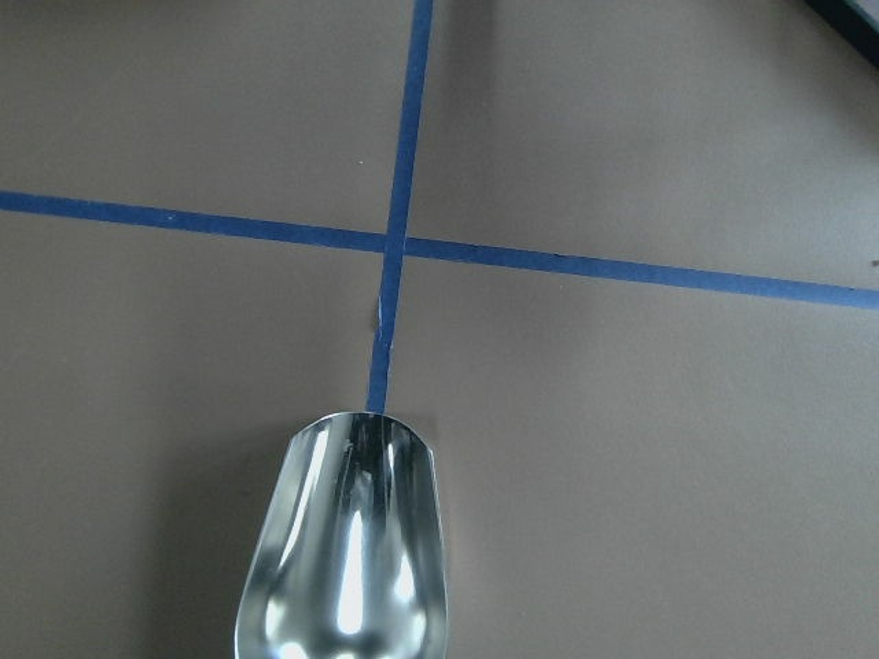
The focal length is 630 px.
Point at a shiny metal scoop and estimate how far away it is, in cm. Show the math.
Position in the image: (346, 580)
Endpoints: (260, 536), (441, 536)
Size in pixels = 441 - 260 = 181 px
Actual size ≈ 8.8 cm
Distance from the camera = focal length * actual size / size in pixels = 630 * 8.8 / 181 = 30.6 cm
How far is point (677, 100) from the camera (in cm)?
34.4
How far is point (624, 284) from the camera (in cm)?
34.1
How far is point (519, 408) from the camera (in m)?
0.337
